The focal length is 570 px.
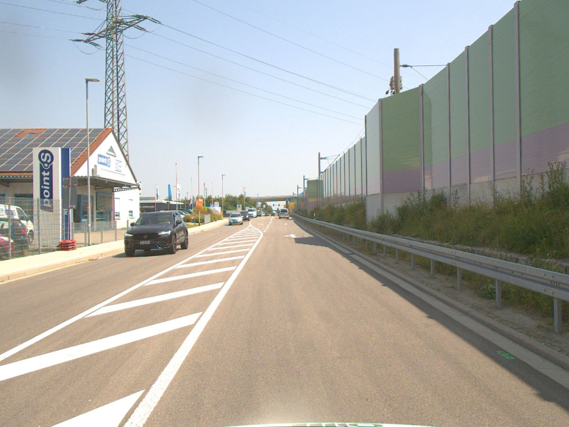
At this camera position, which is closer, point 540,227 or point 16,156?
point 540,227

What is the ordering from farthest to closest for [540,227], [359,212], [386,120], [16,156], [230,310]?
[16,156], [359,212], [386,120], [540,227], [230,310]

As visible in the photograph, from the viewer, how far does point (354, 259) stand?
19.1 meters

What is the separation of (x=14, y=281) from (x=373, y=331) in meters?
10.8

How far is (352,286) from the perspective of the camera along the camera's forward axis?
1195 centimetres

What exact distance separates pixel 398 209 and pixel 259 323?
62.5ft

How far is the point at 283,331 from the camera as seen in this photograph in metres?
7.39

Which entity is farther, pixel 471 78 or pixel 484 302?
pixel 471 78

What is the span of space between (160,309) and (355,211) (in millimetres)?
31863

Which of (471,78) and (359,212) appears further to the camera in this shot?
(359,212)

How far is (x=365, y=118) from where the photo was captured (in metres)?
33.5

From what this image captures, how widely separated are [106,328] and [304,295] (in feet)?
13.5

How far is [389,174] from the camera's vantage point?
28.2m

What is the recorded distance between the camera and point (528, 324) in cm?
767

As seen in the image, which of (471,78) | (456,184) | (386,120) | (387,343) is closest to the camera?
(387,343)

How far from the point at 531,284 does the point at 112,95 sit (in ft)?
217

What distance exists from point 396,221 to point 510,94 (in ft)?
33.8

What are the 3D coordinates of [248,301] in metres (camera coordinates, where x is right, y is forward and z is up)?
(-0.61, 9.89, -1.44)

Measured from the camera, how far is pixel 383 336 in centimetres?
714

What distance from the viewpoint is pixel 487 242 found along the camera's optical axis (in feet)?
48.1

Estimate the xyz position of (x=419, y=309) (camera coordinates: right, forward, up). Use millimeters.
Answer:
(2173, 9173, -1474)

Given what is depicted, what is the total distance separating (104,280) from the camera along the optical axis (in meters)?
14.0

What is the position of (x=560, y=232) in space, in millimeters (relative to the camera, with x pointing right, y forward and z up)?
(5549, 11348, -367)
